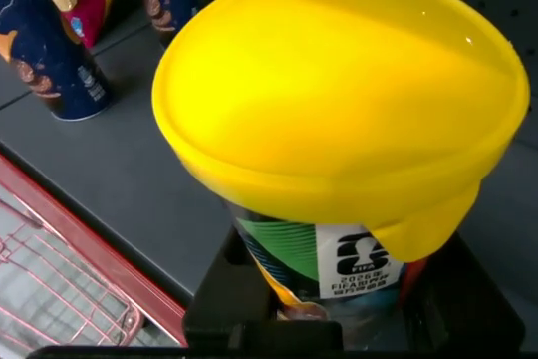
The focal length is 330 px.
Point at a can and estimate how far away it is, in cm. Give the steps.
Pixel: (34, 39)
Edge pixels: (20, 77), (73, 31)
Size in pixels = √((73 - 20)² + (77 - 31)²) = 70 px
True size ≈ 6.4 cm
Depth = focal length · true size / size in pixels = 330 · 6.4 / 70 = 30.2 cm
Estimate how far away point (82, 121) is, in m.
0.343
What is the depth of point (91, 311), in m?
1.102
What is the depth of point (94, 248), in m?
0.275
